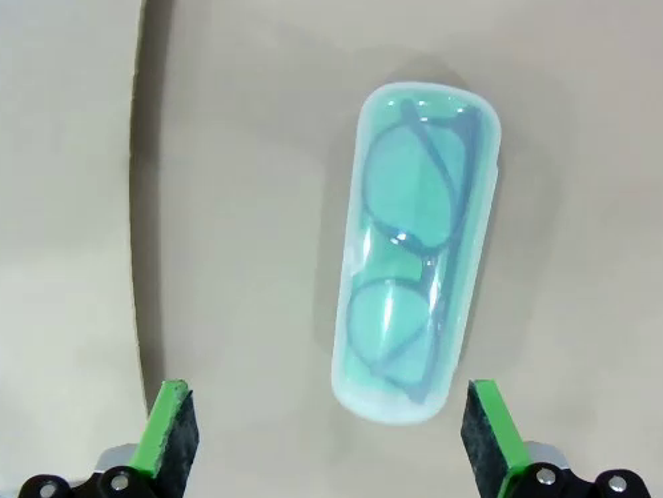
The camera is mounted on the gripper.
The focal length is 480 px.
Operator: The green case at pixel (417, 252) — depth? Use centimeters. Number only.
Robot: 20.7
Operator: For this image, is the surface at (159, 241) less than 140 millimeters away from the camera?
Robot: No
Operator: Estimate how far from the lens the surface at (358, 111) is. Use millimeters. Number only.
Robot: 217
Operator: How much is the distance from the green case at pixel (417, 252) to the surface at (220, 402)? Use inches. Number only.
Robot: 6.5
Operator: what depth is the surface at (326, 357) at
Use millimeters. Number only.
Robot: 260
